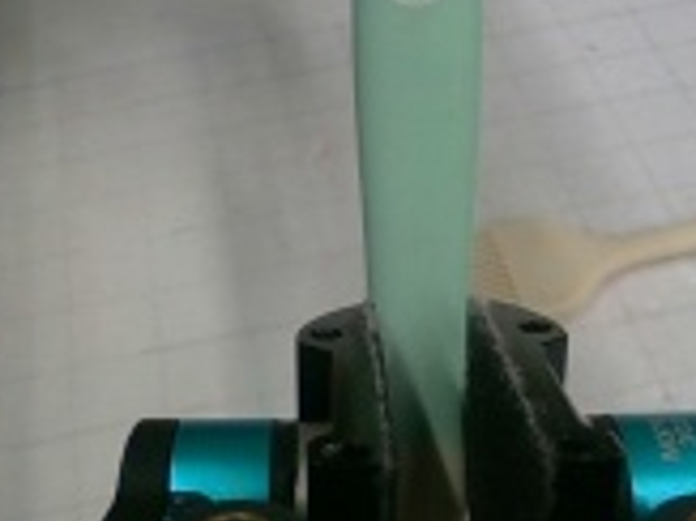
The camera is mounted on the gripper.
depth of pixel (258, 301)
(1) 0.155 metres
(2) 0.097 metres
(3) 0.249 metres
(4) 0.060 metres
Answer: 3
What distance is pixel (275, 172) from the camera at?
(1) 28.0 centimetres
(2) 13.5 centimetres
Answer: 1
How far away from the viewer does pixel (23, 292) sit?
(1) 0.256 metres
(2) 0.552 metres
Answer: 1
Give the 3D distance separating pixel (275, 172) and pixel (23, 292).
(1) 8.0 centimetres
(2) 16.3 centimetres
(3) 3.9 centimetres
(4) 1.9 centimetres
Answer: 1
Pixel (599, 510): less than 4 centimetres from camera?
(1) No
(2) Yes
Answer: 1
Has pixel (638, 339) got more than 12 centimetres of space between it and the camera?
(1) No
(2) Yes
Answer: 2
